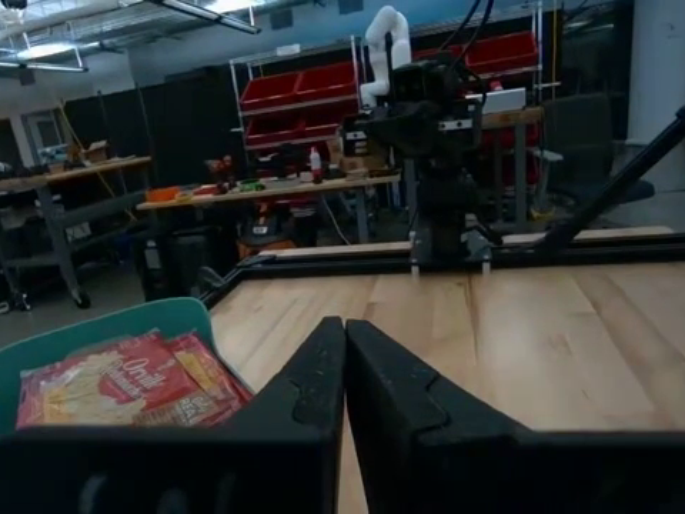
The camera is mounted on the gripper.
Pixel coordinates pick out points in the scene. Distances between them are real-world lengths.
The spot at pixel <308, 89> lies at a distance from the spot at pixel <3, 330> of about 2.85 m.
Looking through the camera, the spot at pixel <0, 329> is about 3.11 m away.
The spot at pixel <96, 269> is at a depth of 4.24 m.
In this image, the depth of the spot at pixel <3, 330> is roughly 3.07 m.
